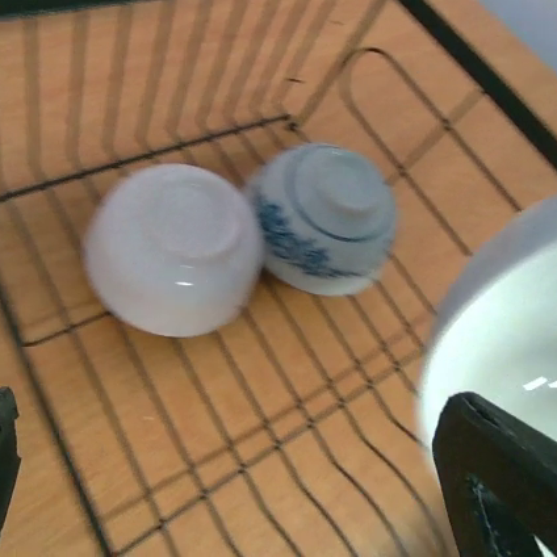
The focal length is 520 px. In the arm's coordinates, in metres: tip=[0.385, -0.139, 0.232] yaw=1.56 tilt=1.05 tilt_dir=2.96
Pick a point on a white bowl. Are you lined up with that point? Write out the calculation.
White bowl: at (172, 241)
Spot straight below the gripper: (109, 514)
Offset right in the picture ≈ 0.010 m
Offset up in the picture ≈ 0.128 m
Picture right, in the arm's axes = (cos(yaw), sin(yaw)) = (cos(1.56), sin(1.56)) = (0.011, 1.000)
Picture up, in the arm's axes = (-sin(yaw), cos(yaw)) = (-1.000, 0.011)
Move = offset right · picture right + offset up · picture up = 0.010 · (0.011, 1.000) + 0.128 · (-1.000, 0.011) = (-0.128, 0.011) m
Goal = tip + move = (0.385, -0.139) + (-0.128, 0.011) = (0.257, -0.128) m
Distance to move = √((-0.128)² + 0.011²) = 0.128 m
Lined up (within 0.02 m)? 0.128 ≥ 0.02, so no
